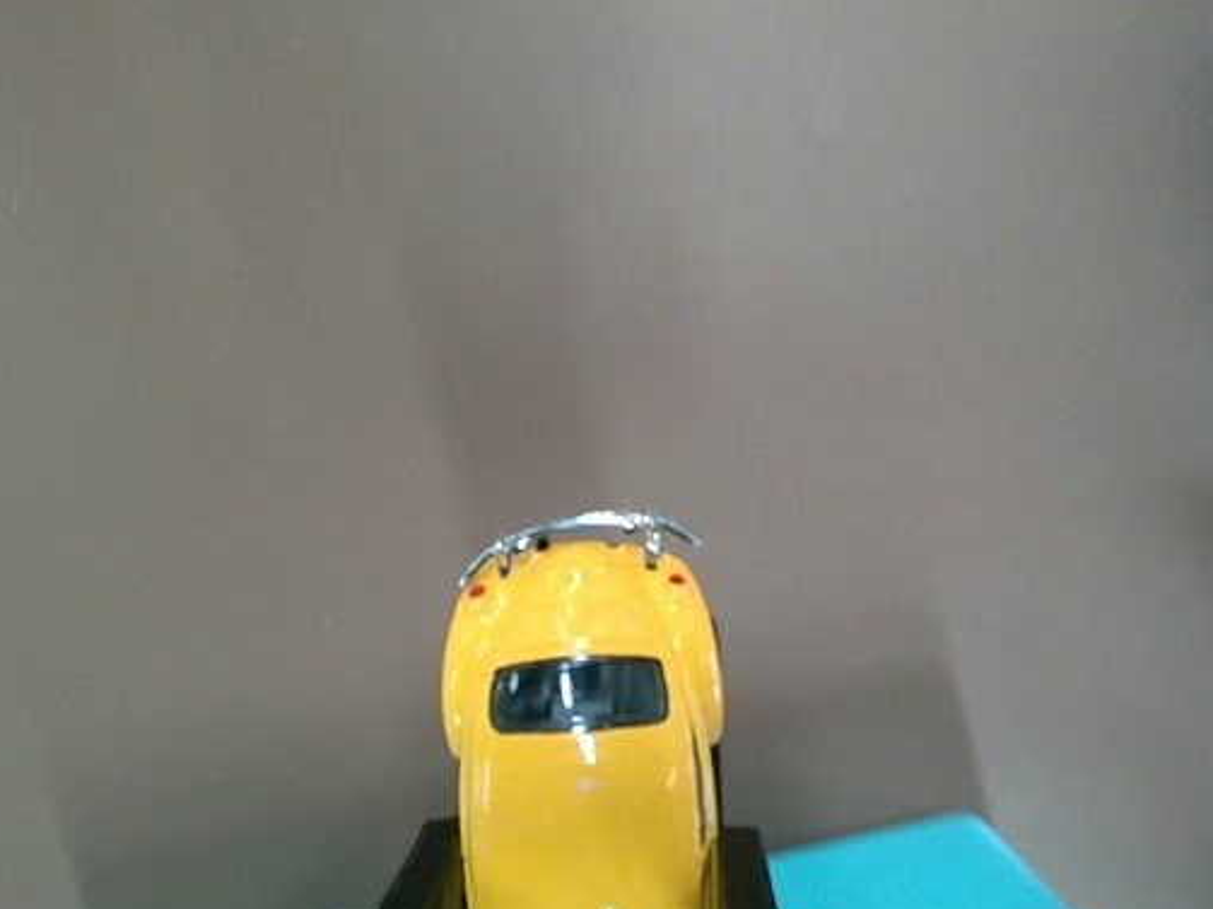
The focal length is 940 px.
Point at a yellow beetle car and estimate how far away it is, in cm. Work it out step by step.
Pixel: (582, 654)
Edge pixels: (461, 815), (717, 811)
Size in the image = √((717 − 461)² + (815 − 811)²) = 256 px
Real size ≈ 4.0 cm
Distance = focal length × real size ÷ size in the image = 940 × 4.0 ÷ 256 = 14.7 cm
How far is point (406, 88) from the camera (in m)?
0.307
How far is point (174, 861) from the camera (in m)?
0.345
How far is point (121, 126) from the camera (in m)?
0.315
